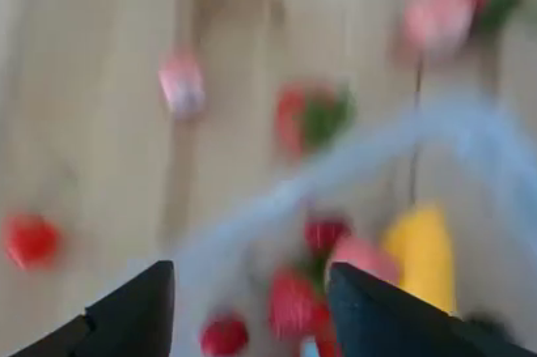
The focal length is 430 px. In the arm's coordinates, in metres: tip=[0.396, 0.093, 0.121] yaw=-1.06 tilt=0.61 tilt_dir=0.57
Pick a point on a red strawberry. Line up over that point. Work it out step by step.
Red strawberry: pixel (224, 339)
Going straight down, the gripper lands at: (244, 300)
Gap right in the picture ≈ -0.011 m
Gap up in the picture ≈ -0.019 m
Picture right, in the arm's axes = (cos(yaw), sin(yaw)) = (cos(-1.06), sin(-1.06)) = (0.489, -0.872)
Picture up, in the arm's axes = (-sin(yaw), cos(yaw)) = (0.872, 0.489)
Move = gap right × picture right + gap up × picture up = -0.011 × (0.489, -0.872) + (-0.019) × (0.872, 0.489) = (-0.022, 0.000) m
Goal = tip + move = (0.396, 0.093) + (-0.022, 0.000) = (0.374, 0.093) m
Length of the move = √((-0.022)² + 0.000²) = 0.022 m
Lined up before moving (within 0.02 m)? 0.022 ≥ 0.02, so no
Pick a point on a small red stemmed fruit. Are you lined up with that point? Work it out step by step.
Small red stemmed fruit: pixel (32, 233)
Going straight down, the gripper lands at: (244, 300)
Gap right in the picture ≈ -0.110 m
Gap up in the picture ≈ 0.033 m
Picture right, in the arm's axes = (cos(yaw), sin(yaw)) = (cos(-1.06), sin(-1.06)) = (0.489, -0.872)
Picture up, in the arm's axes = (-sin(yaw), cos(yaw)) = (0.872, 0.489)
Move = gap right × picture right + gap up × picture up = -0.110 × (0.489, -0.872) + 0.033 × (0.872, 0.489) = (-0.025, 0.112) m
Goal = tip + move = (0.396, 0.093) + (-0.025, 0.112) = (0.371, 0.205) m
Length of the move = √((-0.025)² + 0.112²) = 0.115 m
Lined up (within 0.02 m)? 0.115 ≥ 0.02, so no
